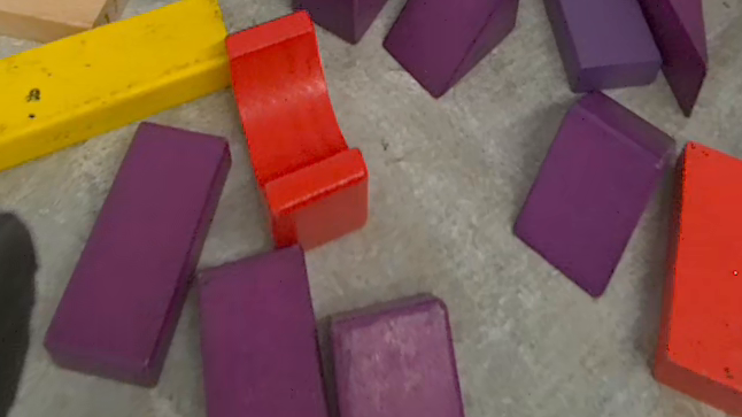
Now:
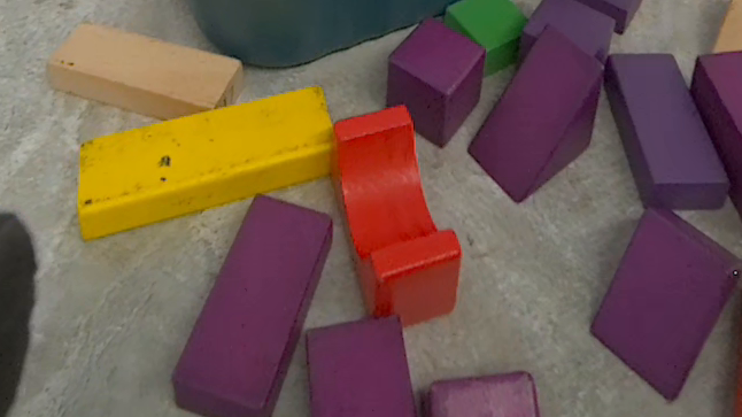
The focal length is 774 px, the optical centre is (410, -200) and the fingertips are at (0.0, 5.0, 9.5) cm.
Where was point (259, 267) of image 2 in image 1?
[144, 203]
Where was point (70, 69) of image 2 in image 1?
out of view
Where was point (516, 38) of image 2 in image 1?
out of view
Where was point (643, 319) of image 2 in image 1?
[569, 217]
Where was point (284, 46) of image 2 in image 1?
out of view
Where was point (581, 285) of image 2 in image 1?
[504, 182]
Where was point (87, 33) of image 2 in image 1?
out of view
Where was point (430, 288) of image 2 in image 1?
[334, 213]
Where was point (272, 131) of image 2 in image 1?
[159, 48]
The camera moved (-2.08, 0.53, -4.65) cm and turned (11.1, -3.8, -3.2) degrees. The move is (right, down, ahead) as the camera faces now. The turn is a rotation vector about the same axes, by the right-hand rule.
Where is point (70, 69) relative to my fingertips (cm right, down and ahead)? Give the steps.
Same point in image 1: out of view, so can't triangulate
Depth ≈ 31.0 cm
Right of the camera ≈ -13.6 cm
Down from the camera ≈ 10.1 cm
Offset = (right, down, depth) - fingertips = (-13.6, 10.1, 31.0) - (0.0, 5.0, 9.5) = (-13.6, 5.1, 21.5) cm
Between the fingers? no
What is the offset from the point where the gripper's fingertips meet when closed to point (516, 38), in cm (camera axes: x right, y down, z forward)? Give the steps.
Same point in image 1: out of view, so can't triangulate
Depth ≈ 33.5 cm
Right of the camera ≈ 4.6 cm
Down from the camera ≈ 9.7 cm
Offset = (right, down, depth) - fingertips = (4.6, 9.7, 33.5) - (0.0, 5.0, 9.5) = (4.6, 4.7, 24.0) cm
Between the fingers? no
